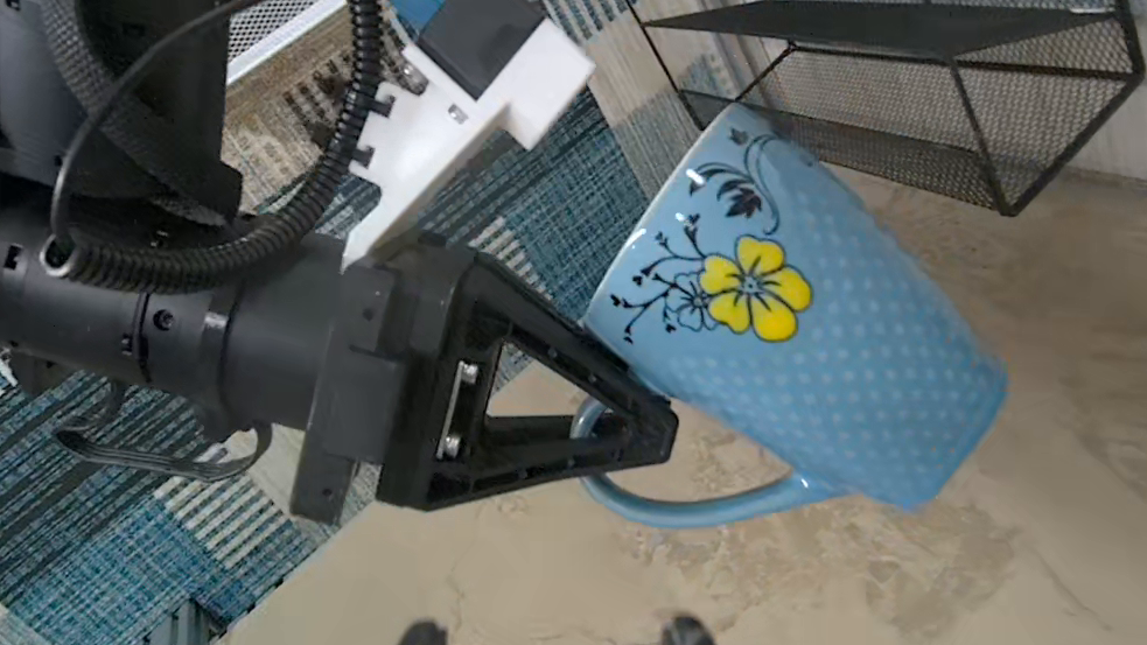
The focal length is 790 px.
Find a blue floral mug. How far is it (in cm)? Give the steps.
Position in the image: (766, 303)
Endpoints: (615, 260), (930, 497)
Span in the image = √((930 - 615)² + (497 - 260)²) = 394 px
Actual span ≈ 11.2 cm
Distance = focal length × actual span / span in the image = 790 × 11.2 / 394 = 22.5 cm
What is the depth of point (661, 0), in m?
0.805
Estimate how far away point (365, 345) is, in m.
0.208
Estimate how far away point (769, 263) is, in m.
0.213
